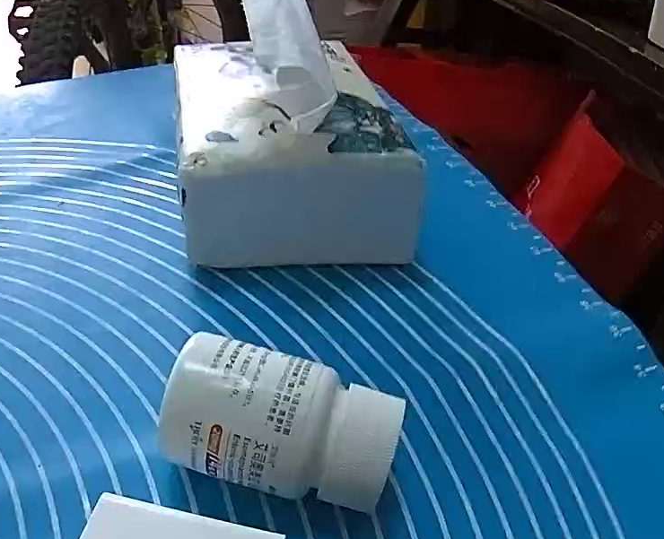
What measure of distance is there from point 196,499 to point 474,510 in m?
0.08

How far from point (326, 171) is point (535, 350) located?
0.10m

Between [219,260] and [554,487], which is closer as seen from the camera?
[554,487]

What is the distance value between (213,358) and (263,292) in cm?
8.3

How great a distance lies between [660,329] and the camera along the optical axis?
0.63 m

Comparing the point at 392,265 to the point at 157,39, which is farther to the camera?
the point at 157,39

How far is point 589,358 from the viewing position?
241 millimetres

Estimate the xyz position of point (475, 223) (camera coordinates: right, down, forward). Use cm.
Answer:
(6.6, -2.2, 30.5)

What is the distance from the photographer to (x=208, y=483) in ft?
0.58

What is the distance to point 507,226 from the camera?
30.7 cm

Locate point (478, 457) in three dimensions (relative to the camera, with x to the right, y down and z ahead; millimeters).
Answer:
(46, 55, 197)

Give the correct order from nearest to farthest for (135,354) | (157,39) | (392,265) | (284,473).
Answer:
1. (284,473)
2. (135,354)
3. (392,265)
4. (157,39)

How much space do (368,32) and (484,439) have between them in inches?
40.22

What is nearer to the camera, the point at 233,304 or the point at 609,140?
the point at 233,304

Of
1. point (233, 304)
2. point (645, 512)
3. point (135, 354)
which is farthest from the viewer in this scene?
point (233, 304)

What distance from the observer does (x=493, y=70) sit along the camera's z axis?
0.92 m

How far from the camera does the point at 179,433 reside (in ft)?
0.52

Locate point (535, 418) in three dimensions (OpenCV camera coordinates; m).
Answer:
(0.068, 0.046, 0.213)

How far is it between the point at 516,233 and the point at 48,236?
20.6cm

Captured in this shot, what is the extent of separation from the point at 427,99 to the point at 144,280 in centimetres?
74.1

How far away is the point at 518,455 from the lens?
0.656 ft

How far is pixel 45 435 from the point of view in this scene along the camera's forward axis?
0.18 metres

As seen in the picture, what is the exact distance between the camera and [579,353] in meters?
0.24
